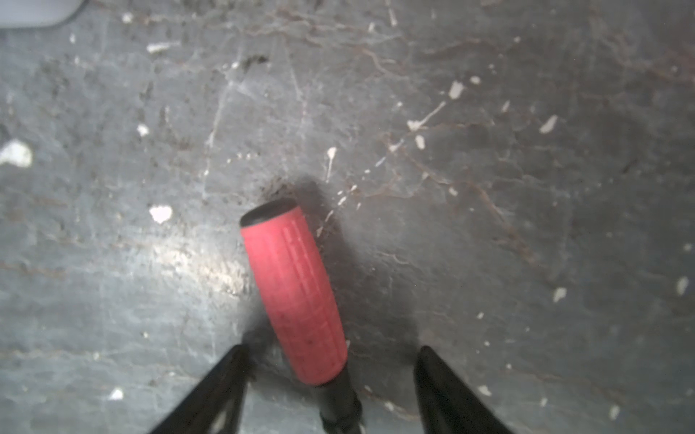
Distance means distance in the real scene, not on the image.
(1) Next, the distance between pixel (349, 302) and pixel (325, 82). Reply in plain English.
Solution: Roughly 75 mm in a straight line.
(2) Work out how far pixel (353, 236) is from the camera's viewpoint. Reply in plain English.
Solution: I'd estimate 90 mm.
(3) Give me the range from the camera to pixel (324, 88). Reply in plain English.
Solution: Depth: 83 mm.
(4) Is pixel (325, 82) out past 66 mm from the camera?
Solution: Yes
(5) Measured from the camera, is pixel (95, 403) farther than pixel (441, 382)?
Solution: Yes
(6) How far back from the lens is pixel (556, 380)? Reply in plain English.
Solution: The depth is 101 mm.
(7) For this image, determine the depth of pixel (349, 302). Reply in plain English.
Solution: It's 93 mm away.
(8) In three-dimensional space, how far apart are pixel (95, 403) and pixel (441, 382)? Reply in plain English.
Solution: Just about 131 mm.
